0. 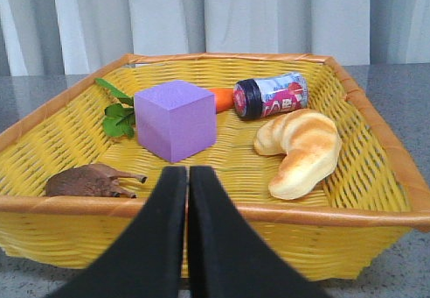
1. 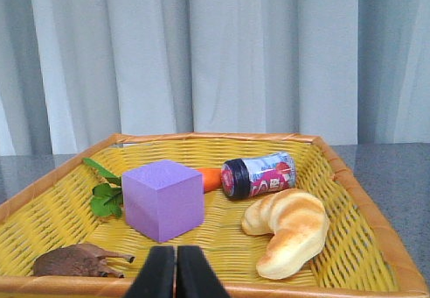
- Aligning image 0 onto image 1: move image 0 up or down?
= down
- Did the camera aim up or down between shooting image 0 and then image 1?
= up
